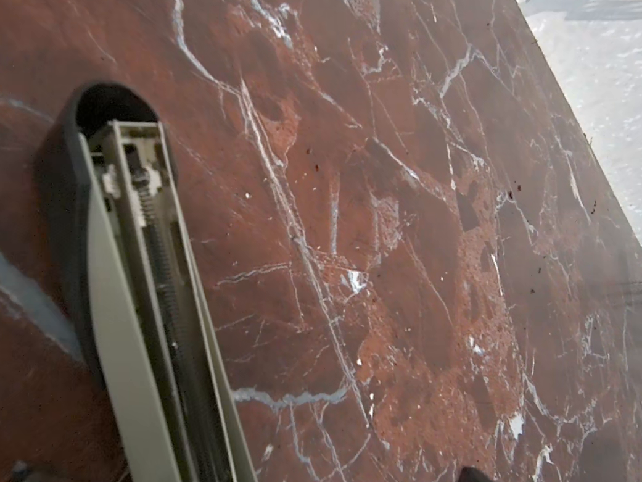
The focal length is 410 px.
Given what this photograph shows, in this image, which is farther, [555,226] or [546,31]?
[546,31]

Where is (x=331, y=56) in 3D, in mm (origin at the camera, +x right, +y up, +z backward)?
(3, 82, -205)

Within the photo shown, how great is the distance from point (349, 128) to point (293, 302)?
0.294ft

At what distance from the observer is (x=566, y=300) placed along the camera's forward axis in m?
0.409

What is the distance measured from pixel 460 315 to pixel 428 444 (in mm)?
75

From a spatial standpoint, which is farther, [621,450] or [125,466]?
[621,450]

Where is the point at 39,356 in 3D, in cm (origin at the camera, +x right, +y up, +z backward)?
(-6.9, -2.6, -9.1)

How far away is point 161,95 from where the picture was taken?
0.130 metres

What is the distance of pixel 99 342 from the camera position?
0.091m

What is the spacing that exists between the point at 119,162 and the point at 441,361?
19.6cm

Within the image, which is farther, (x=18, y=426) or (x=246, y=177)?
(x=246, y=177)

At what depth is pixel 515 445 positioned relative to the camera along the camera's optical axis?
28.3 centimetres

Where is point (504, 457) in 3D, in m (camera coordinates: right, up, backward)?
(0.106, -0.121, -0.268)

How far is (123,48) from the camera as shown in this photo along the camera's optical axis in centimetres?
12.2

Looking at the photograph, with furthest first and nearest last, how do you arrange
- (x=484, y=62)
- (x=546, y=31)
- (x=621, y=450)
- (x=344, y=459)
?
(x=546, y=31) → (x=621, y=450) → (x=484, y=62) → (x=344, y=459)

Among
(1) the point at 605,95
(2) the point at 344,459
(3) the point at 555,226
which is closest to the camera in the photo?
(2) the point at 344,459

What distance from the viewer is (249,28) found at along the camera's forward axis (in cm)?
16.6

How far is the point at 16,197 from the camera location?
0.093 m

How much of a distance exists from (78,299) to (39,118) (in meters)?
0.047

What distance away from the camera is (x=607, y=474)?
41.0 cm

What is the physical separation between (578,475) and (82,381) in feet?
1.269

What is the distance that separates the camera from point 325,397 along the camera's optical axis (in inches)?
6.42

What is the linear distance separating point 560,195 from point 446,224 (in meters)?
0.242
